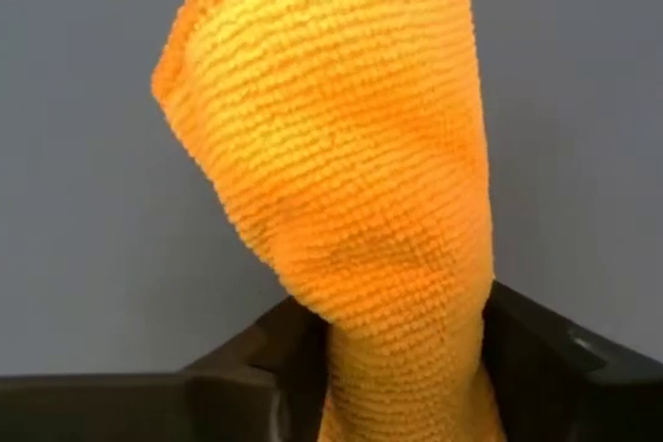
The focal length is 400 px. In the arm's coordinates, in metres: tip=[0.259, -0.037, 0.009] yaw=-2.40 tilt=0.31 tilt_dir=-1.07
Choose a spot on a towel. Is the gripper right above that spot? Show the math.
Towel: pixel (350, 198)
Spot straight below the gripper: (401, 295)
Offset right in the image: about -0.015 m
Offset up in the image: about 0.026 m
Image right, in the arm's axes = (cos(yaw), sin(yaw)) = (cos(-2.40), sin(-2.40)) = (-0.737, -0.675)
Image up, in the arm's axes = (-sin(yaw), cos(yaw)) = (0.675, -0.737)
Move = offset right * image right + offset up * image up = -0.015 * (-0.737, -0.675) + 0.026 * (0.675, -0.737) = (0.029, -0.009) m
Target = tip + move = (0.259, -0.037) + (0.029, -0.009) = (0.288, -0.046) m
Distance to move = sqrt(0.029^2 + (-0.009)^2) = 0.030 m
Lined up (within 0.02 m)? 0.030 >= 0.02, so no
